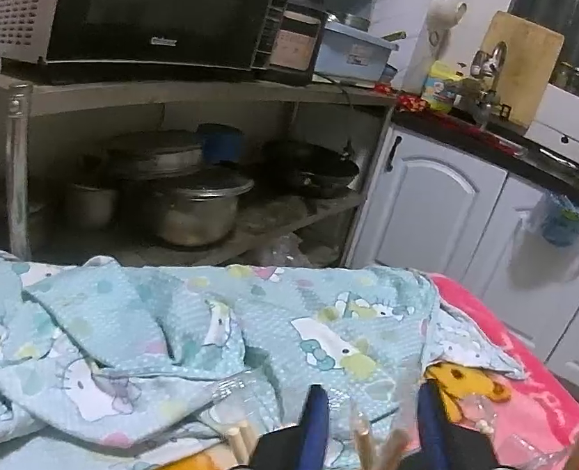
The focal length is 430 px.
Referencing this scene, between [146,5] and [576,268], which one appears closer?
[146,5]

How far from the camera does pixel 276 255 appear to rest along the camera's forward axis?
3.750 ft

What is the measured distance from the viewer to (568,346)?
3.964 ft

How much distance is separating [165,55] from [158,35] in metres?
0.04

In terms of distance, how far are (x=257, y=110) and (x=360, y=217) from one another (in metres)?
0.52

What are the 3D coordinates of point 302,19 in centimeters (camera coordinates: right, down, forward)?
(0.9, -46.3, 83.8)

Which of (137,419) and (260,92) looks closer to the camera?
(137,419)

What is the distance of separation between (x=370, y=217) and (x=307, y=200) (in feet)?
1.10

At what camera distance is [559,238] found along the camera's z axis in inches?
43.03

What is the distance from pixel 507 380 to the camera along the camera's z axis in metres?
0.48

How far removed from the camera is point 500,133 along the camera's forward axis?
1616 mm

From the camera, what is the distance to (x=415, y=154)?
1.37 metres

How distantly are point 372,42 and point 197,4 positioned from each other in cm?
69.5

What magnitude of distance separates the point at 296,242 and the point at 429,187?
1.647 ft

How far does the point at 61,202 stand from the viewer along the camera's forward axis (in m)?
0.83

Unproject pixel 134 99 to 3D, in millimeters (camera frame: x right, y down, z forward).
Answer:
(-224, -195, 564)

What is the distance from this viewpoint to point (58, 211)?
2.717 ft

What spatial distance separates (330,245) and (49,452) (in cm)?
136.4

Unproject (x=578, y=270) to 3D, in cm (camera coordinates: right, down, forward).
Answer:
(91.0, 8.9, 113.8)

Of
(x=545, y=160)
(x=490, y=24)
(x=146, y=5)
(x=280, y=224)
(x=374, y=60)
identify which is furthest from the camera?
(x=490, y=24)

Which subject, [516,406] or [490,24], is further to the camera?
[490,24]

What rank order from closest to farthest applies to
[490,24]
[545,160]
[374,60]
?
[374,60] < [545,160] < [490,24]

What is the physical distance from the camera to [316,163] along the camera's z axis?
136.3 centimetres
